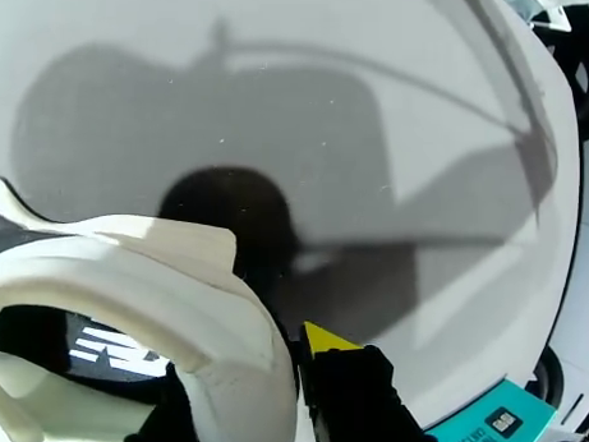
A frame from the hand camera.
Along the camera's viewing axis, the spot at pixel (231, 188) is 136 millimeters out.
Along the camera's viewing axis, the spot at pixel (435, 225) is 183 millimeters out.
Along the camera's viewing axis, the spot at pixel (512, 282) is 244 millimeters out.
